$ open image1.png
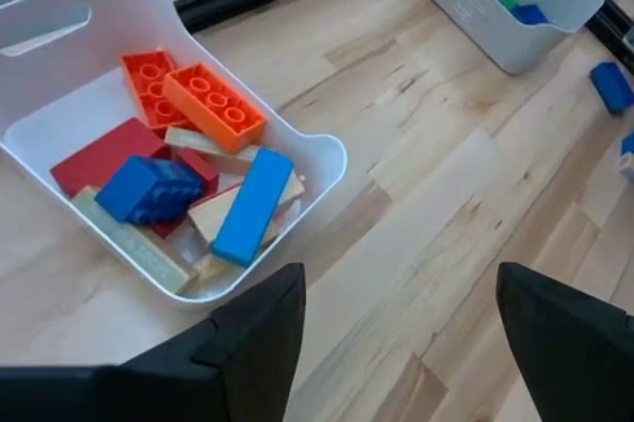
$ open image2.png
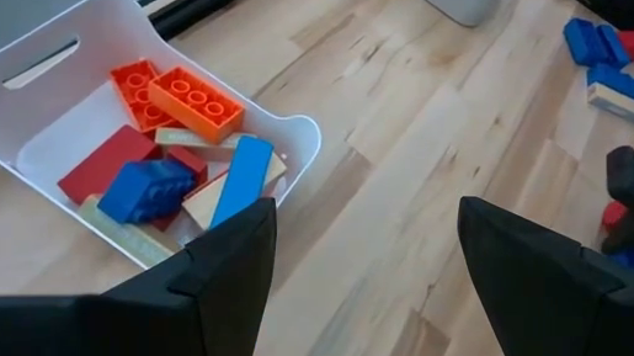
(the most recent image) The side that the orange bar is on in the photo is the left.
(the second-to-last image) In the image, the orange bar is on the left.
